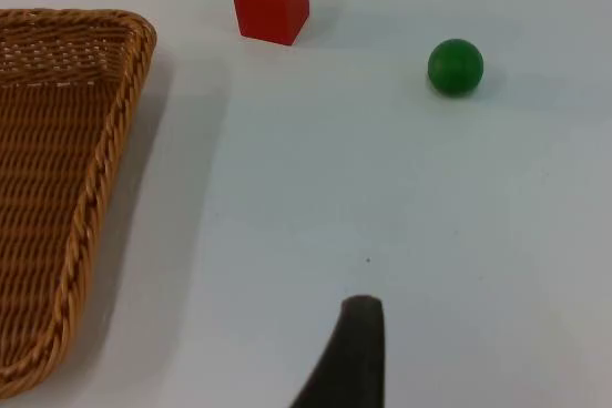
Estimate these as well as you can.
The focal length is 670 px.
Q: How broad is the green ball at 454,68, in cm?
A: 4.3 cm
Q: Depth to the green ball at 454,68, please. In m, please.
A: 0.515 m
